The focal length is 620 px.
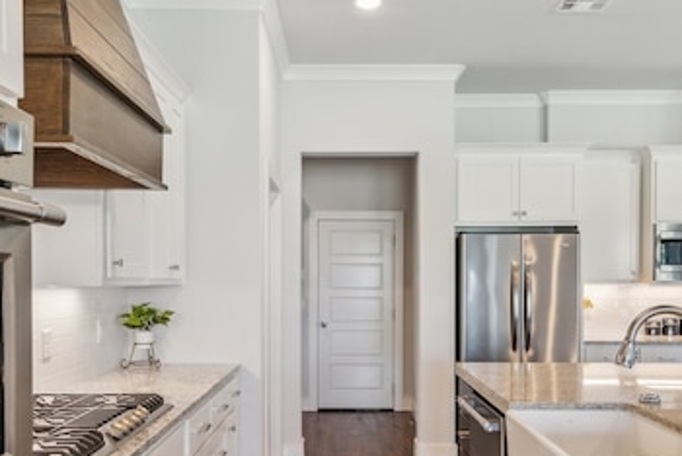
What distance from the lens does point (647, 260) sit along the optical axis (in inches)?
199

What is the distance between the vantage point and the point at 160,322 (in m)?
3.22

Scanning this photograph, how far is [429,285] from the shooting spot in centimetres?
464

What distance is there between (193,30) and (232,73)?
33 cm

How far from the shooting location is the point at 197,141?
3.54m

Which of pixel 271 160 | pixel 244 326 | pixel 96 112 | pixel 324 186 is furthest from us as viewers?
pixel 324 186

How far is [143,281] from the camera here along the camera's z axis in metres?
2.80

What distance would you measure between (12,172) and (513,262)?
4026 mm

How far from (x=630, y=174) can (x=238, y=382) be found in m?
3.68

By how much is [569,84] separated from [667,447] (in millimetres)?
3968

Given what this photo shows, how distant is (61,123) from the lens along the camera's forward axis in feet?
5.34

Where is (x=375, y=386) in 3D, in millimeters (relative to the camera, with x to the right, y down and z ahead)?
(351, 1641, 6276)

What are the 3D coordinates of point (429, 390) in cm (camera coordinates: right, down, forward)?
(66, 122, 455)

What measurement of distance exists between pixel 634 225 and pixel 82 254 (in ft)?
14.3

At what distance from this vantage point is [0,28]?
113 centimetres

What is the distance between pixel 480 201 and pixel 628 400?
9.65 ft

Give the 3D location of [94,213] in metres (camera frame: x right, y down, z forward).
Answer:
(-0.94, -0.05, 2.43)

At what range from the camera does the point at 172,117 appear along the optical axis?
323 cm

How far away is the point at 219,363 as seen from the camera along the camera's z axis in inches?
131

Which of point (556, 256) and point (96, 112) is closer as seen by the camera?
point (96, 112)

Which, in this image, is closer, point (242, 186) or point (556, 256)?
point (242, 186)

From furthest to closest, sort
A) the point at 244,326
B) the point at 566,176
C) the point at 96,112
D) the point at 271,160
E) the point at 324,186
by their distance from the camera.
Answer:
1. the point at 324,186
2. the point at 566,176
3. the point at 271,160
4. the point at 244,326
5. the point at 96,112
